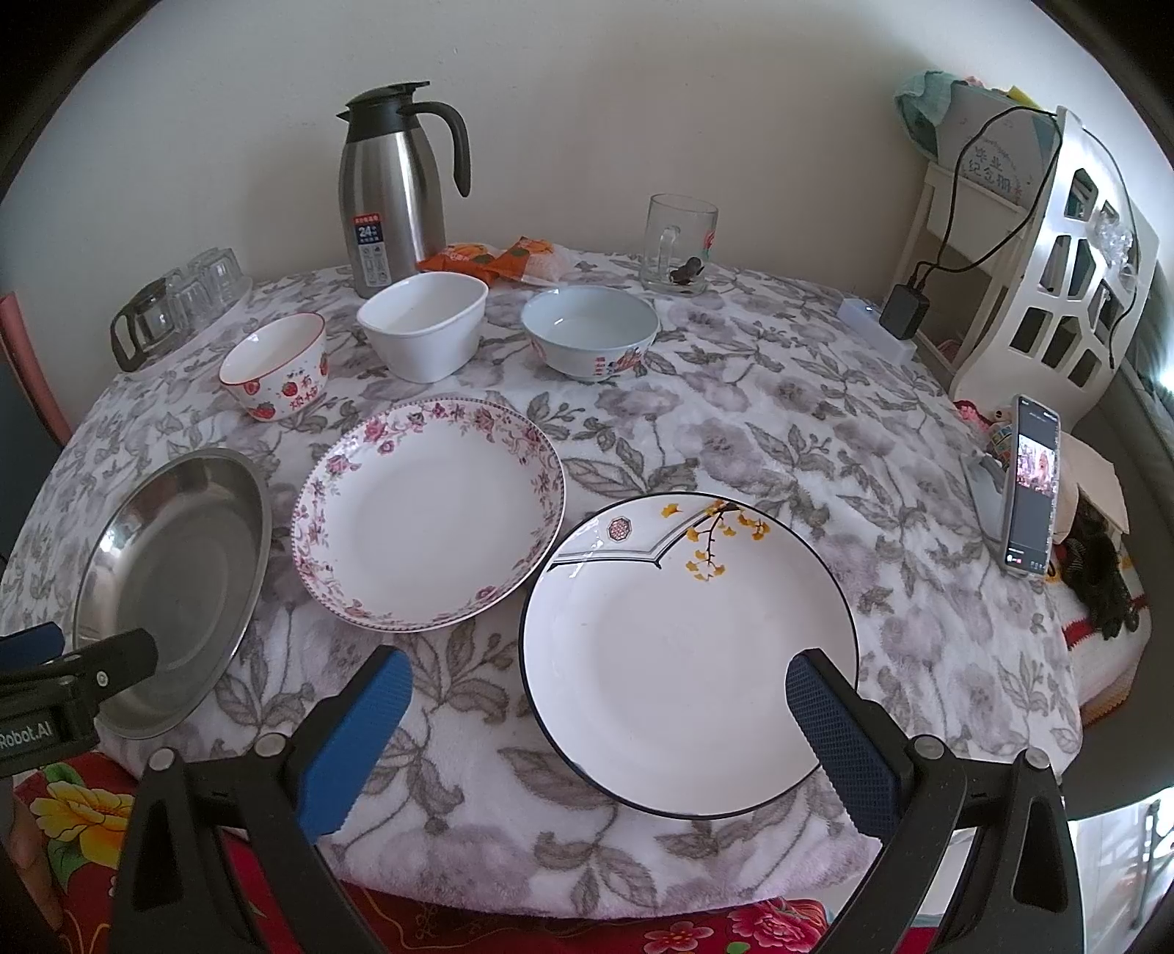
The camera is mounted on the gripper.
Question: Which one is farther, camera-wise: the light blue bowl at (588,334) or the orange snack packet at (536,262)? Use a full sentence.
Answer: Between the light blue bowl at (588,334) and the orange snack packet at (536,262), the one lying at greater depth is the orange snack packet.

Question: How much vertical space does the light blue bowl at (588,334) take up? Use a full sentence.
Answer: The light blue bowl at (588,334) stands 5.2 cm high.

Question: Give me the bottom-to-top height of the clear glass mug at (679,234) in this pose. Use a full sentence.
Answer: In this pose, the height of the clear glass mug at (679,234) is 11.0 cm.

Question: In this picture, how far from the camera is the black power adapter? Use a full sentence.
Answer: Along the camera's viewing axis, the black power adapter is 41.2 cm out.

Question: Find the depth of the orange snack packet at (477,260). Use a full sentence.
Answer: The z-distance from the camera to the orange snack packet at (477,260) is 45.5 cm.

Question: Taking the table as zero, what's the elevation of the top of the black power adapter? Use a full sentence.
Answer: Measured up from the table, the highest point of the black power adapter is at 9.1 cm.

